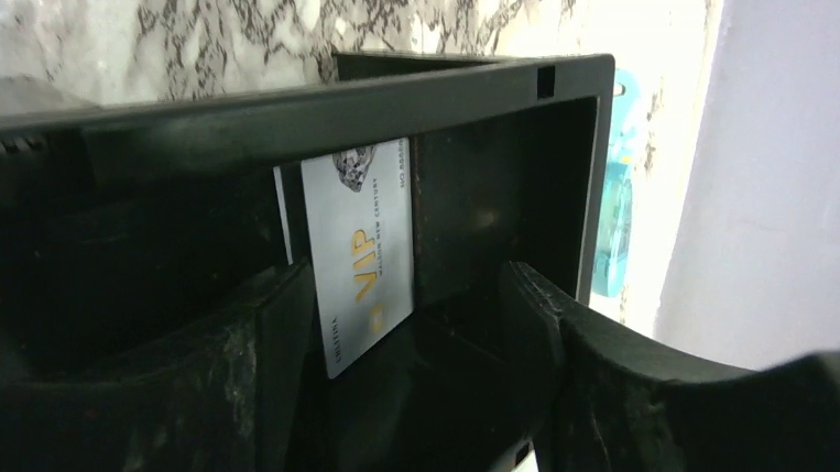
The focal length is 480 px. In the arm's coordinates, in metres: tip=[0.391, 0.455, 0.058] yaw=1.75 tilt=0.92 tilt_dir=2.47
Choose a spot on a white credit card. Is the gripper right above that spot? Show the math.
White credit card: pixel (356, 180)
Going straight down, the gripper lands at: (350, 244)
Offset right in the image ≈ 0.005 m
Offset up in the image ≈ 0.022 m
Image right, in the arm's axes = (cos(yaw), sin(yaw)) = (cos(1.75), sin(1.75)) = (-0.178, 0.984)
Image up, in the arm's axes = (-sin(yaw), cos(yaw)) = (-0.984, -0.178)
Move = offset right × image right + offset up × image up = 0.005 × (-0.178, 0.984) + 0.022 × (-0.984, -0.178) = (-0.023, 0.001) m
Goal = tip + move = (0.391, 0.455) + (-0.023, 0.001) = (0.368, 0.456) m
Length of the move = √((-0.023)² + 0.001²) = 0.023 m
Lined up (within 0.02 m)? 0.023 ≥ 0.02, so no
